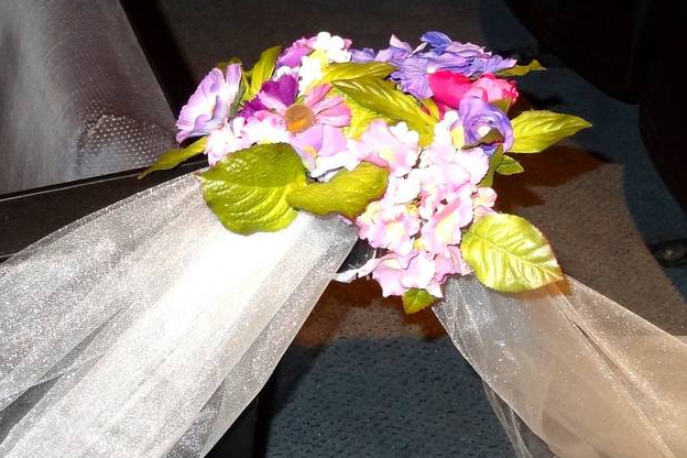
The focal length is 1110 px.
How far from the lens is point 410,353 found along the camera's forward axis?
1.69 metres

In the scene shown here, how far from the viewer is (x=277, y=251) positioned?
0.83 meters

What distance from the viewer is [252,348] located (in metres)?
0.86

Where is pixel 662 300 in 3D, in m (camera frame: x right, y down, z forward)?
(0.52, 0.12, 1.82)

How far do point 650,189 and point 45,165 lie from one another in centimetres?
136

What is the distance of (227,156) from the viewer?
761 mm

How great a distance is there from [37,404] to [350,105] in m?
0.32

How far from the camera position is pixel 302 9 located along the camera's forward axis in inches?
98.2

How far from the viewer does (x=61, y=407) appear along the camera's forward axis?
0.83 metres

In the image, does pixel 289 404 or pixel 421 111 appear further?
pixel 289 404

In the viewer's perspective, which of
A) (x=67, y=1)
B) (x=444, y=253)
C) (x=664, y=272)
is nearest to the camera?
(x=444, y=253)

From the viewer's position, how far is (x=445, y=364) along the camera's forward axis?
168 cm

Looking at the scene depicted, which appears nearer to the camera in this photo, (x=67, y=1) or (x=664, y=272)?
(x=67, y=1)

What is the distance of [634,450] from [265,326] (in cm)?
44

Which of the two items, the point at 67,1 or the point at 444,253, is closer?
the point at 444,253

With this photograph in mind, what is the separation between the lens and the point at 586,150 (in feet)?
6.99

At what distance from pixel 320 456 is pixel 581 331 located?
651 millimetres

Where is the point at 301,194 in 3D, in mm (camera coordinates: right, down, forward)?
(-29, -24, 772)

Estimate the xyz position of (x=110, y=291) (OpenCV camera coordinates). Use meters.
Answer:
(-0.17, 0.05, 0.83)

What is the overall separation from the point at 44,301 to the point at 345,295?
96cm

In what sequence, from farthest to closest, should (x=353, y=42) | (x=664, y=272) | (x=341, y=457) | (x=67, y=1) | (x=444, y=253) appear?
(x=353, y=42), (x=664, y=272), (x=341, y=457), (x=67, y=1), (x=444, y=253)

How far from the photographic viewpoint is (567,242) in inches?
75.2

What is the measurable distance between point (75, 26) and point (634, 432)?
64 cm
